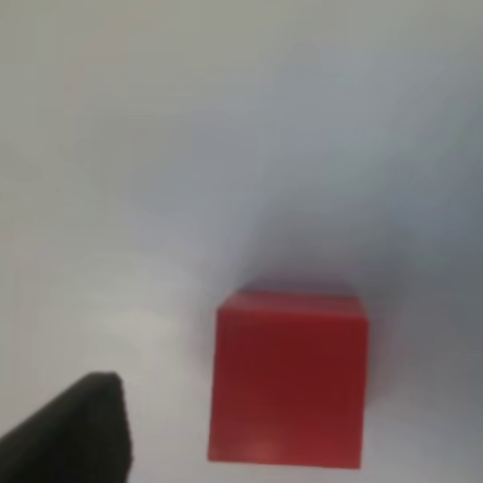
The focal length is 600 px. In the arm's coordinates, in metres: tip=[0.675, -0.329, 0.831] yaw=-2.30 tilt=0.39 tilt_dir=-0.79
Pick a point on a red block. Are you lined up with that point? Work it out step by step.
Red block: pixel (289, 384)
Where the gripper would land: (334, 367)
Error right in the picture ≈ -0.012 m
Error up in the picture ≈ -0.004 m
Picture right, in the arm's axes = (cos(yaw), sin(yaw)) = (cos(-2.30), sin(-2.30)) = (-0.666, -0.746)
Picture up, in the arm's axes = (-sin(yaw), cos(yaw)) = (0.746, -0.666)
Move = error right × picture right + error up × picture up = -0.012 × (-0.666, -0.746) + (-0.004) × (0.746, -0.666) = (0.005, 0.012) m
Goal = tip + move = (0.675, -0.329) + (0.005, 0.012) = (0.680, -0.317) m
Length of the move = √(0.005² + 0.012²) = 0.013 m
Lined up (within 0.02 m)? 0.013 < 0.02, so yes
